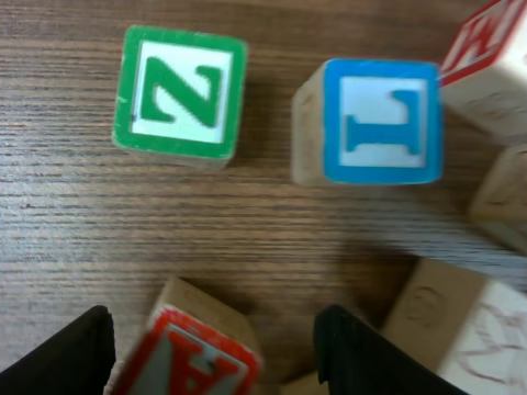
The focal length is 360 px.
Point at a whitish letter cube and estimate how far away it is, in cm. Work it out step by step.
Position in the image: (183, 66)
Endpoints: (118, 90), (240, 104)
Apparent size = sqrt((240 - 118)^2 + (104 - 90)^2) = 123 px
Actual size ≈ 3.0 cm
Depth = focal length * actual size / apparent size = 360 * 3.0 / 123 = 8.8 cm
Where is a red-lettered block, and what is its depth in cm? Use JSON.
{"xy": [506, 67], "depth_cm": 9.2}
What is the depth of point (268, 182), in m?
0.120
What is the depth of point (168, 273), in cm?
11.9
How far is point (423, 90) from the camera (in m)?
0.089
